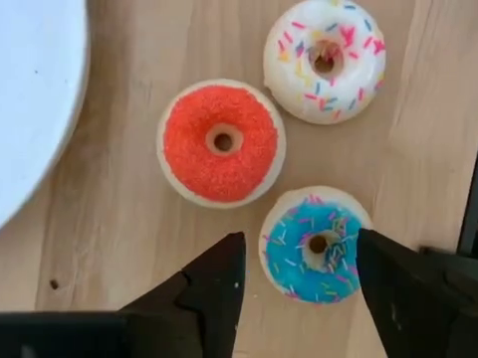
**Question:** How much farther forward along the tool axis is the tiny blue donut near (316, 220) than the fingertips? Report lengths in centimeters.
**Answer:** about 2.1 cm

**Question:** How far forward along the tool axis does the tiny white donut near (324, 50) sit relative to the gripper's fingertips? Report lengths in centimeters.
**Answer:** about 4.4 cm

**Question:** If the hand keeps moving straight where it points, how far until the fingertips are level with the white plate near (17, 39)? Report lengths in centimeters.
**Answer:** about 4.0 cm

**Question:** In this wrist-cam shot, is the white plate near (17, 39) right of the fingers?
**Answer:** no

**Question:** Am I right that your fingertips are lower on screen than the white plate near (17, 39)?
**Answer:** yes

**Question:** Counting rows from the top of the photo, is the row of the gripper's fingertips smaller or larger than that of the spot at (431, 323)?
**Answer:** smaller

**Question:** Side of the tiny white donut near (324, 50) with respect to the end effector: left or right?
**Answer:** right

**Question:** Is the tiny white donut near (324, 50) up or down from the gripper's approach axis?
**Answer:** up

